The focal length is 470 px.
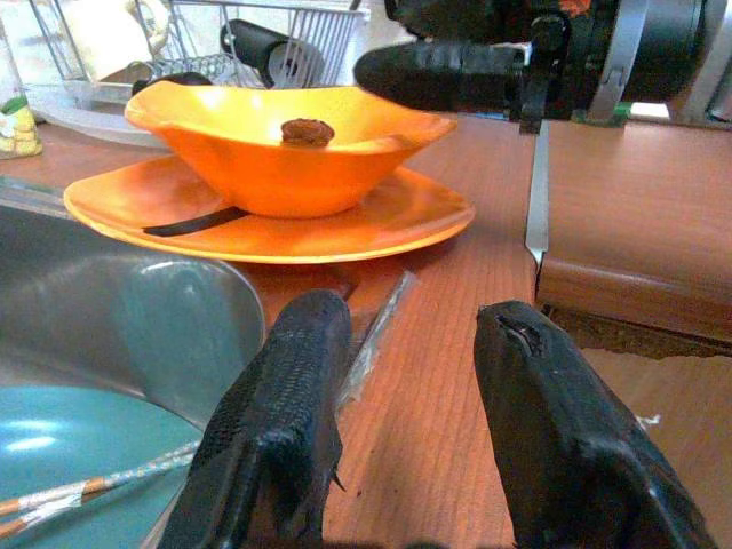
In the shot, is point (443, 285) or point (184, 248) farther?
point (443, 285)

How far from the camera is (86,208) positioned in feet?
0.76

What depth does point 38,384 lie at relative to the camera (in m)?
0.35

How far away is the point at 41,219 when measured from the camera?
0.968ft

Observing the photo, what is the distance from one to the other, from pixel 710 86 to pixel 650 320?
0.15 metres

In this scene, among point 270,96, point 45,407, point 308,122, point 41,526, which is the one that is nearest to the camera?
point 308,122

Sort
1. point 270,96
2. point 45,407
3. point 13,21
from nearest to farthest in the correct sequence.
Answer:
point 45,407
point 270,96
point 13,21

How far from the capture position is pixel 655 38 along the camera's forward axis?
17.7cm

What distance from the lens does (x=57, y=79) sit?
0.52 meters

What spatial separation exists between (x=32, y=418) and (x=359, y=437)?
26.0 centimetres

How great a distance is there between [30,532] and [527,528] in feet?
0.90

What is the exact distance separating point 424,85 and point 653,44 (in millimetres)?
90

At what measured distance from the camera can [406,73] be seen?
7.90 inches

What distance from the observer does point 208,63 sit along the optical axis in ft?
1.97

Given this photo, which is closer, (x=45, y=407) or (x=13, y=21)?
(x=45, y=407)

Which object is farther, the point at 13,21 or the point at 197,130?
the point at 13,21

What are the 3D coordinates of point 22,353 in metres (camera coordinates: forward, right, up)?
(0.361, -0.273, -0.063)

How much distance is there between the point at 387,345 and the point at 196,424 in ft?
0.63

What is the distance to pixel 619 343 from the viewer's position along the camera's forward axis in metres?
0.31

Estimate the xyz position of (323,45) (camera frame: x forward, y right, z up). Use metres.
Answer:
(0.610, -0.061, 0.304)

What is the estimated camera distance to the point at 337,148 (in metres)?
0.21

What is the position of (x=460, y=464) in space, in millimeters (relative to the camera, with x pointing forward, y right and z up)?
(149, 29, -62)

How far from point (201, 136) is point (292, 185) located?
0.166ft
